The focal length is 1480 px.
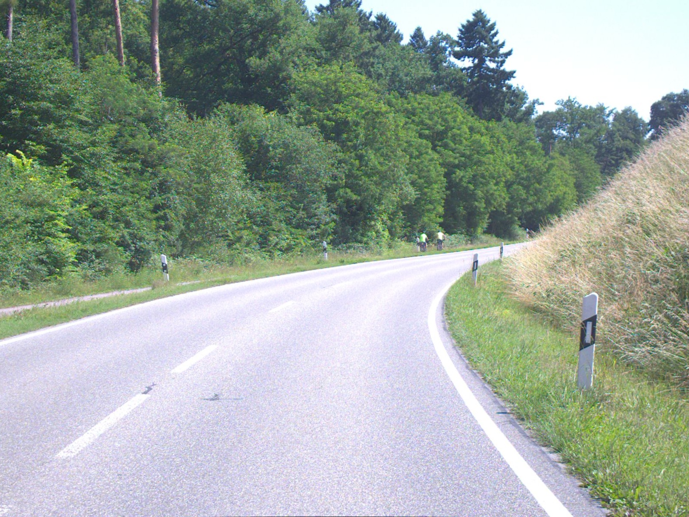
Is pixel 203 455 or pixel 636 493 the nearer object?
pixel 636 493

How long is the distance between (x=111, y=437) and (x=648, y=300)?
10380 millimetres

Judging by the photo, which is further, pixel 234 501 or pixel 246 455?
pixel 246 455

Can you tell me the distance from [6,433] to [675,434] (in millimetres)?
4978

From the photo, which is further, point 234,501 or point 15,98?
point 15,98

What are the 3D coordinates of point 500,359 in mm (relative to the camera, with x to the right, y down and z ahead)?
(1773, 1145, 16803)

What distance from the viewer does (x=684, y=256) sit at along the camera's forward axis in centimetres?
2101

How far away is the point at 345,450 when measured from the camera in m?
10.5

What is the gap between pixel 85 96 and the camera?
57239 mm

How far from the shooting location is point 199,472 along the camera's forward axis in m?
9.41

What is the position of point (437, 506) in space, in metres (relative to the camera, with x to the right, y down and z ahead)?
(0.53, 1.39, 8.33)

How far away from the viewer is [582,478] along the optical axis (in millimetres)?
9254

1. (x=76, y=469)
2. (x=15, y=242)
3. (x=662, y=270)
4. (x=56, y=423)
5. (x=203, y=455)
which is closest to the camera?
(x=76, y=469)

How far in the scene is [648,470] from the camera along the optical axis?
863 centimetres

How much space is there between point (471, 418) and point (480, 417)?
9 centimetres

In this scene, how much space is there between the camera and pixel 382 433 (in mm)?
11174

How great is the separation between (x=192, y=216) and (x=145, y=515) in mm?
58622

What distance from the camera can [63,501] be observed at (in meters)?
8.44

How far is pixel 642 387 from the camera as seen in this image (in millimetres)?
14159

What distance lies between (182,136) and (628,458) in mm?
56800

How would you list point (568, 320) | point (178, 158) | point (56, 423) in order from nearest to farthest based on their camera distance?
point (56, 423)
point (568, 320)
point (178, 158)

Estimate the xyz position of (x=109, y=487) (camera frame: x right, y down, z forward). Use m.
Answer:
(-1.42, 1.37, 8.89)

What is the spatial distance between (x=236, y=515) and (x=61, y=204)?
43.0 metres
